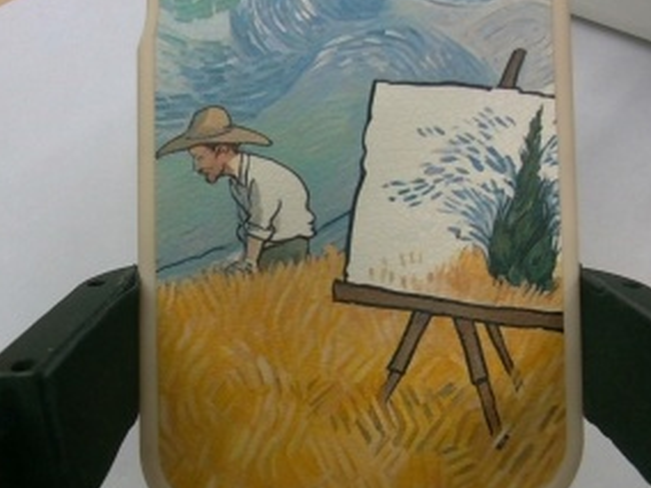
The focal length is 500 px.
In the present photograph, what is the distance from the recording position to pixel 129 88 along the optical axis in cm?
27.5

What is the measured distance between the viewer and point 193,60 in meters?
0.083

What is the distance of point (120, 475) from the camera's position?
0.160 metres

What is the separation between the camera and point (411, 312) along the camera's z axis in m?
0.080

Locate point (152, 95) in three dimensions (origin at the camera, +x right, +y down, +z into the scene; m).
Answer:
(-0.029, -0.025, 0.083)

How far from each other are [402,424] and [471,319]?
2.0 cm

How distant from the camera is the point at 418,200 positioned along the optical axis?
0.081 meters

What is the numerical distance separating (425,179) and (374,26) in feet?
0.088

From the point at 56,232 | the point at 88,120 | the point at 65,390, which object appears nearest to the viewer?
the point at 65,390

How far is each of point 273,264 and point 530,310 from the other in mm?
42

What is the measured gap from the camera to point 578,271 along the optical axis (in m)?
0.084

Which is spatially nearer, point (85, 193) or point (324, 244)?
point (324, 244)

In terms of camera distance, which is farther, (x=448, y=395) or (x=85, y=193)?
(x=85, y=193)

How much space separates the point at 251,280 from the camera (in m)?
0.079

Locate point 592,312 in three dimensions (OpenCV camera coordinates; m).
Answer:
(0.043, 0.011, 0.081)

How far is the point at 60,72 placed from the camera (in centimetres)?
28.4

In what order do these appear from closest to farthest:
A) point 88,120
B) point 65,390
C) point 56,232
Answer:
1. point 65,390
2. point 56,232
3. point 88,120

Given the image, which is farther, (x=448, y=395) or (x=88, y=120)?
(x=88, y=120)

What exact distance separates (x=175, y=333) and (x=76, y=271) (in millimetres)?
150

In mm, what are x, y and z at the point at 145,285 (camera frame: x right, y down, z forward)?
(-29, 7, 80)

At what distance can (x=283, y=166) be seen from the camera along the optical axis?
0.081m

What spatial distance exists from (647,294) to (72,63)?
312mm

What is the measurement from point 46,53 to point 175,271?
0.284 metres
